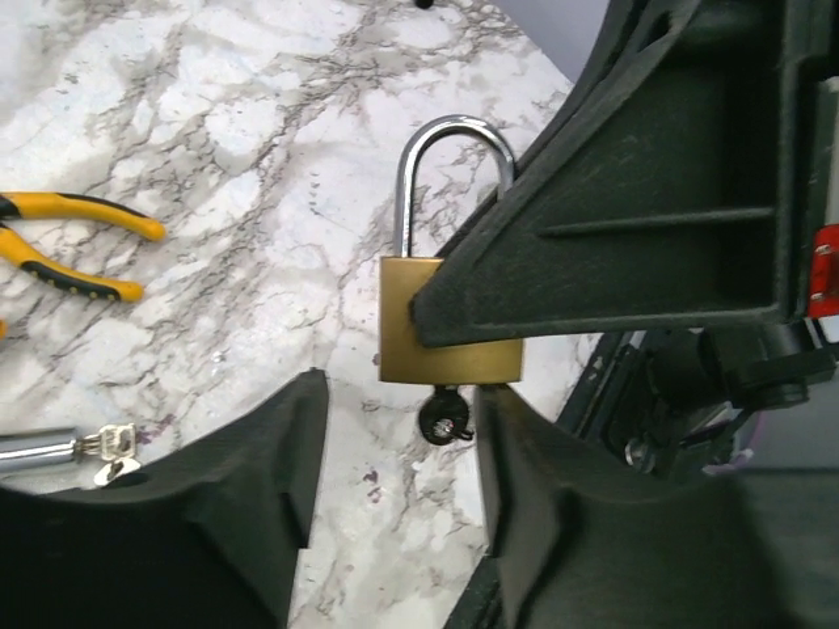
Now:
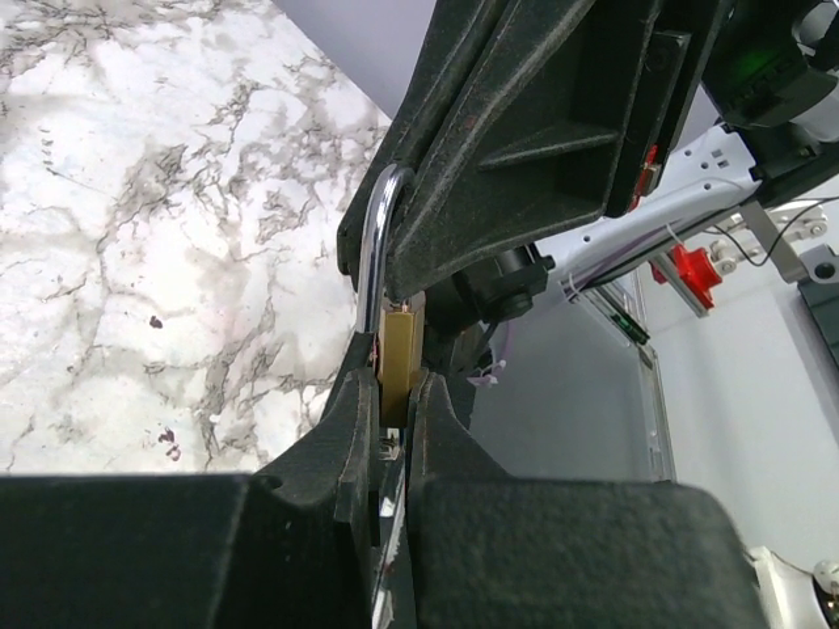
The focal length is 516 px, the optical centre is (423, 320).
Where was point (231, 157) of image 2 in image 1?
[469, 198]
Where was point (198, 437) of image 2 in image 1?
[399, 482]
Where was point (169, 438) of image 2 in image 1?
[373, 478]
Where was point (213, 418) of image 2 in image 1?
[415, 465]
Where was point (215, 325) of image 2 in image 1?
hidden
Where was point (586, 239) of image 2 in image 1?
out of view
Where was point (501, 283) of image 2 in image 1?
[764, 368]
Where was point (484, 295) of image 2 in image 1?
[740, 378]
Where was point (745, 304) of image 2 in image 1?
out of view
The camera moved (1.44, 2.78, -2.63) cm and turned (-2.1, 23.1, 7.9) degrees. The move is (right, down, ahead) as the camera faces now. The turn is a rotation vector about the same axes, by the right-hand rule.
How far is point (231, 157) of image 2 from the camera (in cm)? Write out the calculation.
Match in image 1: (469, 198)
Lens distortion: small
Corrected for the turn = (469, 198) rotated by (2.1, -23.1, -7.9) degrees = (235, 180)
Parallax in y = 180 - 157 = 23 px
Pixels from centre = 180 - 320 = -140 px
Depth = (focal length * move down - pixels from centre * move ahead) / parallax = (516 * 2.78 - (-140) * (-2.63)) / 23 = (1434.48 - 368.2) / 23 = 1066.28 / 23 = 46.4 cm
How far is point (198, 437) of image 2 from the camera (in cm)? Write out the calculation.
Match in image 1: (399, 482)
Lens distortion: small
Corrected for the turn = (399, 482) rotated by (2.1, -23.1, -7.9) degrees = (201, 493)
Parallax in y = 493 - 437 = 56 px
Pixels from centre = 493 - 320 = 173 px
Depth = (focal length * move down - pixels from centre * move ahead) / parallax = (516 * 2.78 - 173 * (-2.63)) / 56 = (1434.48 - (-454.99)) / 56 = 1889.47 / 56 = 33.7 cm
